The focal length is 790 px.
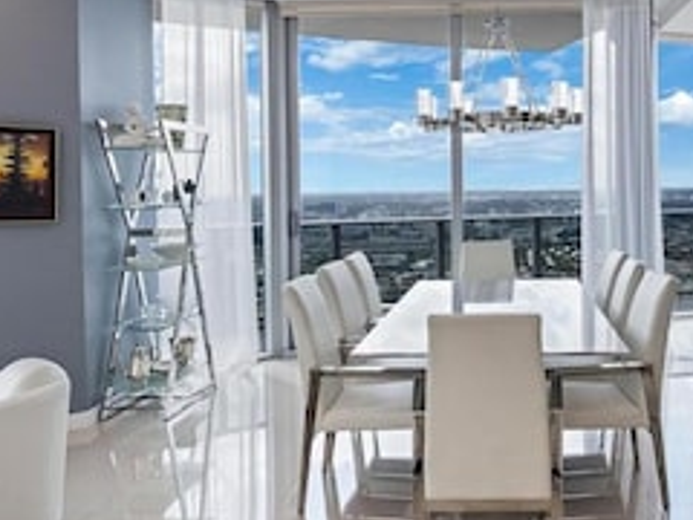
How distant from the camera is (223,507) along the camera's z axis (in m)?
3.75

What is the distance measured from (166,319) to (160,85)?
1.75 meters

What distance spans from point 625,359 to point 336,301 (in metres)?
1.67

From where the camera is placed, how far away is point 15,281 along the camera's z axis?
4862 millimetres

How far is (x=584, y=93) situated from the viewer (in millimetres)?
6049

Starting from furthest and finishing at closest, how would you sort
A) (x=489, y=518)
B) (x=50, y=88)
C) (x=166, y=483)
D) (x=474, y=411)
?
(x=50, y=88) > (x=166, y=483) > (x=489, y=518) > (x=474, y=411)

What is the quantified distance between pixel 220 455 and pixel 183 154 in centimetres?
239

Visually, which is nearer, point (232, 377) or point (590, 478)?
point (590, 478)

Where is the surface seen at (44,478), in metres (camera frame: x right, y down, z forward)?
(-1.09, 0.80, 3.31)

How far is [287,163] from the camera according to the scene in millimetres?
6740

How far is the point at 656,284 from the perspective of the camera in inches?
133

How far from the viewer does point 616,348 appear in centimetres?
309

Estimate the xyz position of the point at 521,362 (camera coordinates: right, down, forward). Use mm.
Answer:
(617, 348, 2690)

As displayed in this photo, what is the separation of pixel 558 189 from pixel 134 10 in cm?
357

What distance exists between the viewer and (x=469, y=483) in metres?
2.74

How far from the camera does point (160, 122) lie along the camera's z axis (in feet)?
17.4

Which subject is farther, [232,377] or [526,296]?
[232,377]

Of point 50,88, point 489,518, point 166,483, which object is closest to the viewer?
point 489,518

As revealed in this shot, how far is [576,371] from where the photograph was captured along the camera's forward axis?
305cm

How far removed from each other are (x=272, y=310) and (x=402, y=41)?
8.35 feet

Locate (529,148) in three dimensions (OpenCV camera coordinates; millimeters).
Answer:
(1589, -958, 6498)

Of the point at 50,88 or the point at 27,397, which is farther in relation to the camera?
the point at 50,88

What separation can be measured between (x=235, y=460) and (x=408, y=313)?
1248 mm
